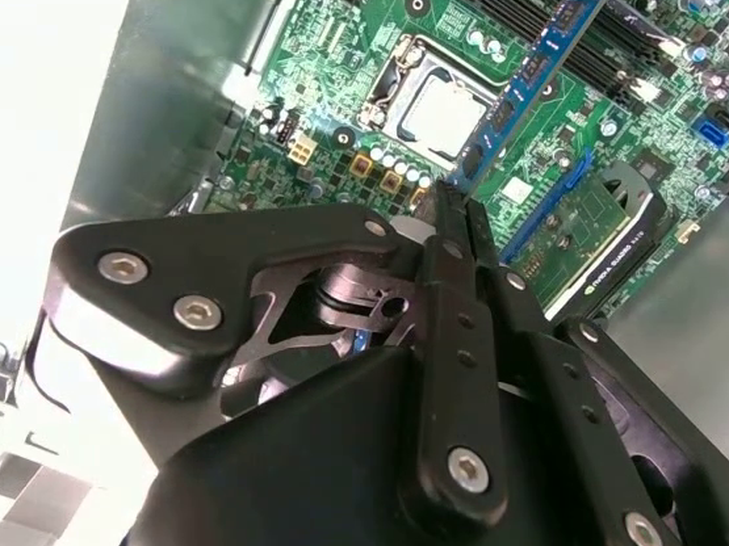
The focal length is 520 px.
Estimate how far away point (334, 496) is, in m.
0.062
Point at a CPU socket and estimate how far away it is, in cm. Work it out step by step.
Position in the image: (428, 104)
Opposite edges: (404, 144), (454, 57)
Size in the image = √((454 - 404)² + (144 - 57)²) = 100 px
Actual size ≈ 4.8 cm
Distance from the camera = focal length × actual size / size in the image = 520 × 4.8 / 100 = 25.0 cm
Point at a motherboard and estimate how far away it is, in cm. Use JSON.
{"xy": [405, 38], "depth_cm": 24.5}
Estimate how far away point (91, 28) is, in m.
0.117
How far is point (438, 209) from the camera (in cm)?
15.2
